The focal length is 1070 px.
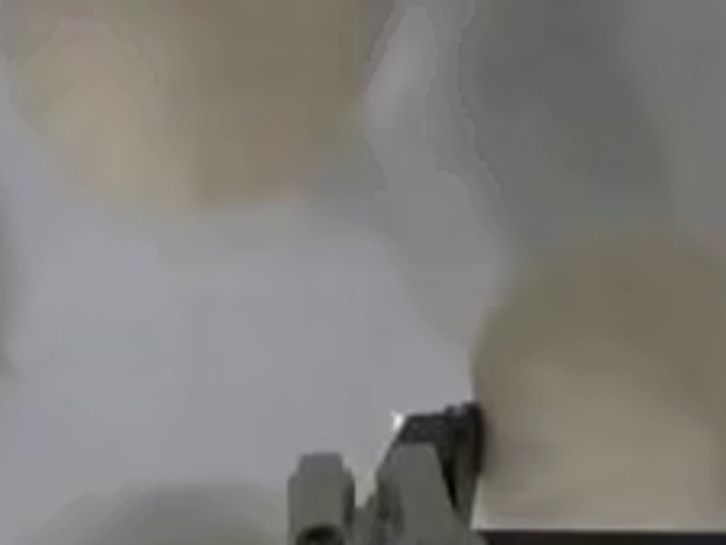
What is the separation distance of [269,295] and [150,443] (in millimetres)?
44

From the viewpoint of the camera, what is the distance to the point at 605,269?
23.0 cm

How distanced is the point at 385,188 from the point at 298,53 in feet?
0.140

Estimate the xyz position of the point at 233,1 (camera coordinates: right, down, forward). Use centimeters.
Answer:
(-2.9, -6.2, 25.1)

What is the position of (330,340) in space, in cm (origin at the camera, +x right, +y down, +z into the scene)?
(-0.7, 1.7, 27.7)

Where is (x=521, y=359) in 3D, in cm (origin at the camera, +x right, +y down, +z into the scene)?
(3.5, 1.9, 23.2)

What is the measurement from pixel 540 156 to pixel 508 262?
29 millimetres

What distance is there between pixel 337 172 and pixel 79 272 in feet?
0.208

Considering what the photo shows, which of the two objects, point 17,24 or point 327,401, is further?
point 327,401

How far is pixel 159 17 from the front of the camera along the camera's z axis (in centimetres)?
25.1

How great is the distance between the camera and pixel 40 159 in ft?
0.860

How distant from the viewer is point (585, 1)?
269 mm

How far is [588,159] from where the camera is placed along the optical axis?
0.280 m

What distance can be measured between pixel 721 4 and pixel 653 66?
2.4cm

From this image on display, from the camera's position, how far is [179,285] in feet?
0.886

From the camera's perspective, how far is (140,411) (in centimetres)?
27.2

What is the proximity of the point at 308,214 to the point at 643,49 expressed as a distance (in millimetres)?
97

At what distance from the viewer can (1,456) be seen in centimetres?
26.8

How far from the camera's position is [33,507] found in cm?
27.0
